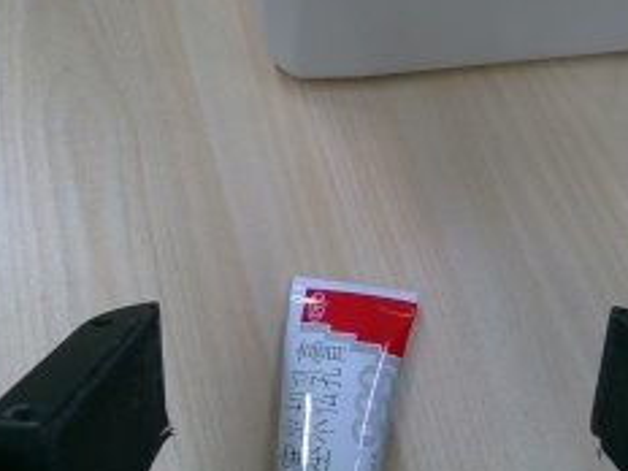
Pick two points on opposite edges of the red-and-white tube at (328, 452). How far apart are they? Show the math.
Actual span ≈ 2.4 cm
Endpoints: (279, 445), (381, 460)
Span in the image = √((381 - 279)² + (460 - 445)²) = 103 px
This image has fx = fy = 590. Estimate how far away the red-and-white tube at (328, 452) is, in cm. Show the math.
Distance from the camera = focal length × actual span / span in the image = 590 × 2.4 / 103 = 13.7 cm
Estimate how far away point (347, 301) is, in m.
0.15
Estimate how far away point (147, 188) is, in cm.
16.8
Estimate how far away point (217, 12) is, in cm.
18.7
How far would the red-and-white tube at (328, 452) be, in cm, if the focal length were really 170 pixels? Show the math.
Distance from the camera = focal length × actual span / span in the image = 170 × 2.4 / 103 = 4.0 cm
